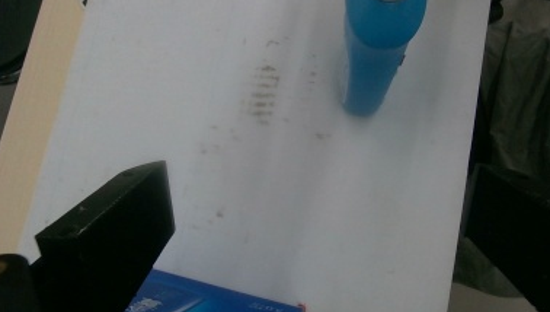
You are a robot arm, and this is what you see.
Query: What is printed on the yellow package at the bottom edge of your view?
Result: The package at the bottom edge is blue, not yellow.
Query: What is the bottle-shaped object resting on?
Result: A marked white surface
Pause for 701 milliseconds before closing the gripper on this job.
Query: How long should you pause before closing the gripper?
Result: You should pause for 701 milliseconds.
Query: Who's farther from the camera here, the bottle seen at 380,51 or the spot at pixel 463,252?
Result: The spot at pixel 463,252.
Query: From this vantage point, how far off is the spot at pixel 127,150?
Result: Roughly 395 millimeters.
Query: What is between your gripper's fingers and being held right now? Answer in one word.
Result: Nothing
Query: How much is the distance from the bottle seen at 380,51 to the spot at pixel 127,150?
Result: Roughly 317 millimeters.
